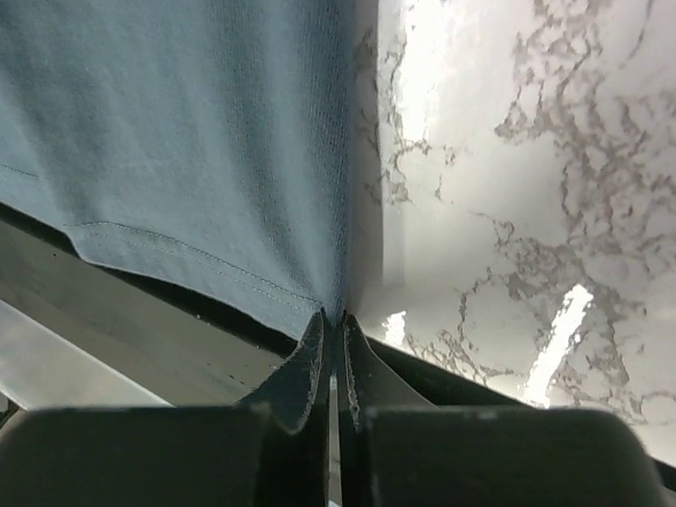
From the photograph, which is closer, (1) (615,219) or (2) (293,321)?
(1) (615,219)

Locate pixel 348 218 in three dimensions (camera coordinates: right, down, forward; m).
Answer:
(0.003, -0.010, 0.123)

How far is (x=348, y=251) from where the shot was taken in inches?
5.16

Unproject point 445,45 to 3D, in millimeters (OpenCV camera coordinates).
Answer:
(21, -40, 87)

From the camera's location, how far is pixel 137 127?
0.476ft

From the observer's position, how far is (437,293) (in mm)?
127

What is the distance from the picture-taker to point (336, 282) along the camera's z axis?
0.135 meters

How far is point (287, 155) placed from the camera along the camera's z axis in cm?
11.7

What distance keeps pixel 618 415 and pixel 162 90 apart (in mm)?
156

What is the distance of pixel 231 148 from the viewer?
12.6cm

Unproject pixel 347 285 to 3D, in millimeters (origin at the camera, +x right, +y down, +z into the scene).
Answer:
(3, 10, 139)

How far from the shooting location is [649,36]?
7.0 cm

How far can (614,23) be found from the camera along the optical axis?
0.236 feet

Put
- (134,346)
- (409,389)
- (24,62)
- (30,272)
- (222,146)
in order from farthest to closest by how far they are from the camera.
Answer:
(30,272), (134,346), (24,62), (222,146), (409,389)

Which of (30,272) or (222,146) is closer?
(222,146)

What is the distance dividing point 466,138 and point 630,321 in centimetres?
5.7

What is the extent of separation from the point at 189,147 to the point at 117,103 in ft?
0.099

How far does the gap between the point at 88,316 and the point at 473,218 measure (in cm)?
27.6

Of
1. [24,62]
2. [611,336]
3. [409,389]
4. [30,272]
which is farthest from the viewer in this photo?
[30,272]

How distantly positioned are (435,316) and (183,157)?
0.092 metres

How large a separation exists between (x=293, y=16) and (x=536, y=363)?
10.6 centimetres

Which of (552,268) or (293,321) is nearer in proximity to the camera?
(552,268)

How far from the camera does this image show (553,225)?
9.7cm
